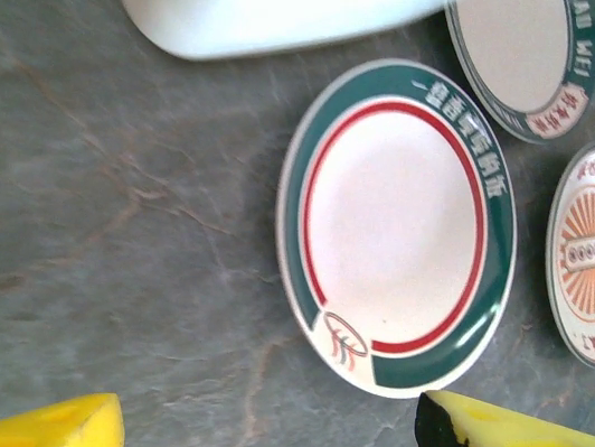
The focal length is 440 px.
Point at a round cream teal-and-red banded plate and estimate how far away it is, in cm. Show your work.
Location: (397, 223)
Edges: (395, 59), (395, 398)
Apparent size = 398 - 59 = 339 px
True size: about 18.0 cm
Depth = focal length * true size / apparent size = 440 * 18.0 / 339 = 23.4 cm
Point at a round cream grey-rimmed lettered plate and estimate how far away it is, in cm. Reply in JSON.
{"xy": [520, 49], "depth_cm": 31.1}
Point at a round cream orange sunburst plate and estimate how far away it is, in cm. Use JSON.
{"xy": [591, 257], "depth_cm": 35.8}
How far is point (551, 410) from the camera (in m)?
0.338
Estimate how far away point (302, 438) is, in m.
0.223
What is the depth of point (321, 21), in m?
0.184
